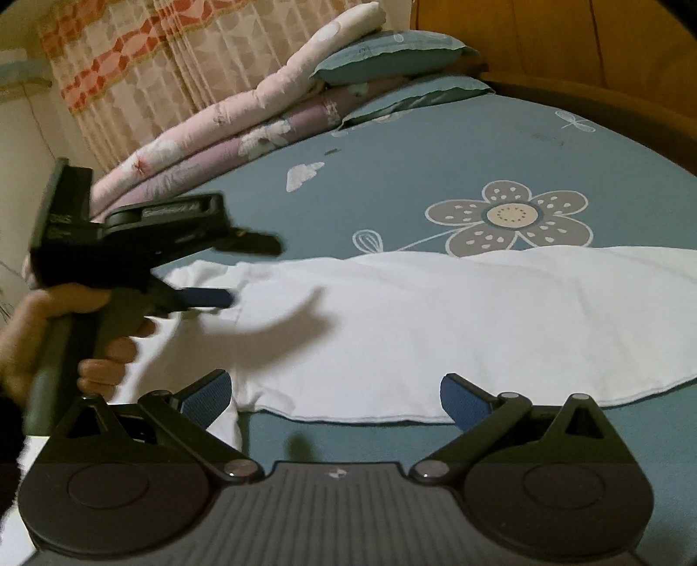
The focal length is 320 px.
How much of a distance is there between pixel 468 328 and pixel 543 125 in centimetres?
47.9

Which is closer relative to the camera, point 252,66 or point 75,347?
point 75,347

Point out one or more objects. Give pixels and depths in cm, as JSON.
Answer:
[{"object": "bed", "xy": [392, 183], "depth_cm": 38.5}, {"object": "patterned curtain", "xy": [144, 57], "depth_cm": 155.0}, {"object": "white garment", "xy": [392, 331], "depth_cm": 19.3}]

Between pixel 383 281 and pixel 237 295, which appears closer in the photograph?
pixel 383 281

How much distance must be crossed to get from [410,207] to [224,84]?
225.6cm

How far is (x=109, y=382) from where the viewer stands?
157 mm

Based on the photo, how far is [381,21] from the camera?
62.5 cm

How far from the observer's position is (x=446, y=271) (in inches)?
8.54

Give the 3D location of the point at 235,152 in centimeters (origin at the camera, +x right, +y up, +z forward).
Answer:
(-29.8, 41.8, 82.7)

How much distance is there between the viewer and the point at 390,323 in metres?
0.198

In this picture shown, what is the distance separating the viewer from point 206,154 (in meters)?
0.831

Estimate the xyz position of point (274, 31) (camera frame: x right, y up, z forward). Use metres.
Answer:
(-0.449, 1.845, 1.625)

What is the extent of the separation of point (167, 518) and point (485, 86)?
99.4 centimetres

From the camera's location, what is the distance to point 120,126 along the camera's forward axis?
186.3 cm

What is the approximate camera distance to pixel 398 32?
65.0cm

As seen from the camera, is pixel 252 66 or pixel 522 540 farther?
pixel 252 66

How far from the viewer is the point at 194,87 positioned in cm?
179.7

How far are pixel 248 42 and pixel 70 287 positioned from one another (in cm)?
237.9
